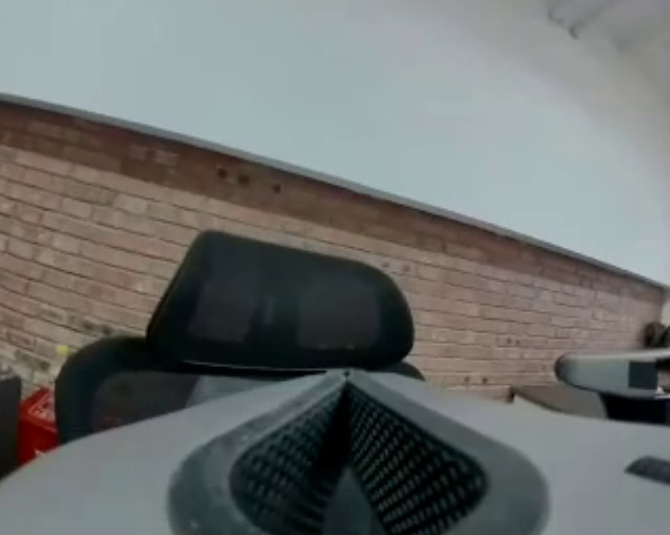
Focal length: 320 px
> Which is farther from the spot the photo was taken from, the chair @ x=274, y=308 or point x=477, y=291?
point x=477, y=291
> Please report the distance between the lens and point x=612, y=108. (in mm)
1380
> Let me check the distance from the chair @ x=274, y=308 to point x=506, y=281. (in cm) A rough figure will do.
122
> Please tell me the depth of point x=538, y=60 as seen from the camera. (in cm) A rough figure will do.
118
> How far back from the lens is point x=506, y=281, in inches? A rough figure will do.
51
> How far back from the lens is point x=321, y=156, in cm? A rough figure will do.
92
